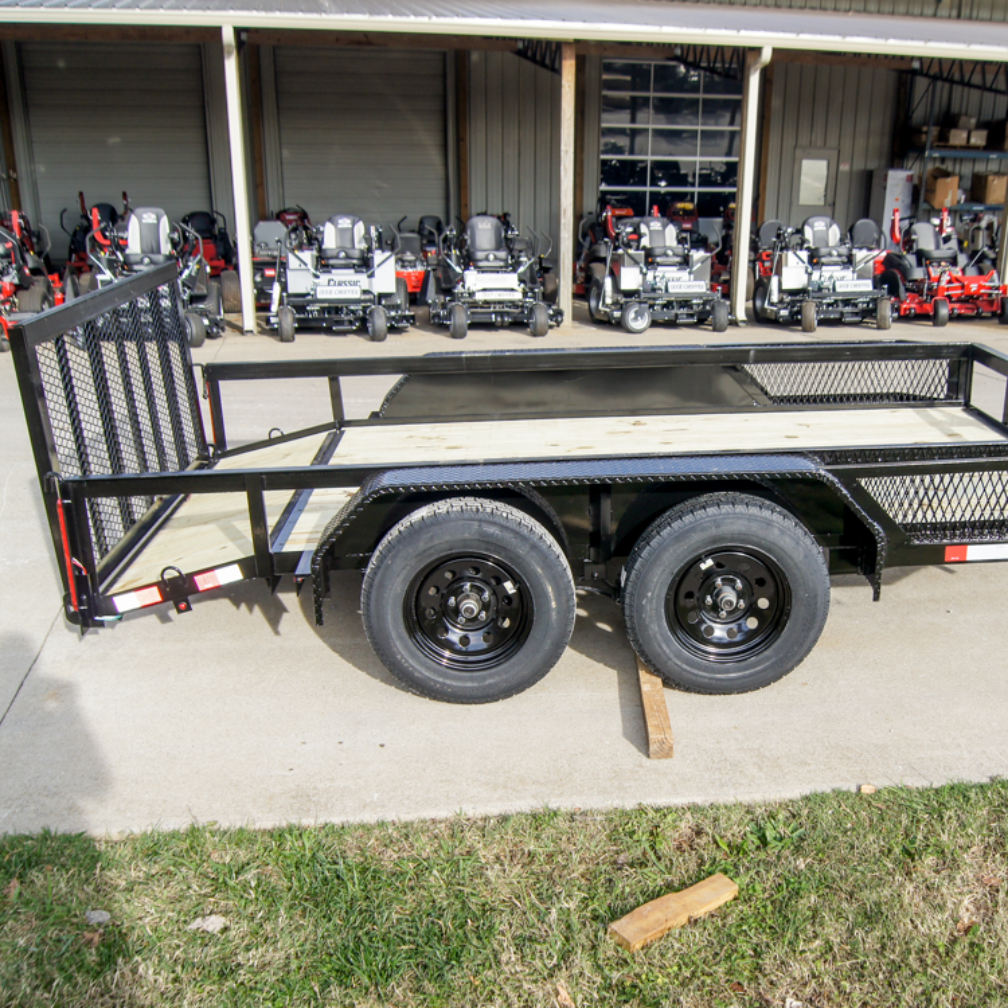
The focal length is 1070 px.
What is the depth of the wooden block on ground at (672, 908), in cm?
282.0
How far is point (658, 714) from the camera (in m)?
3.70
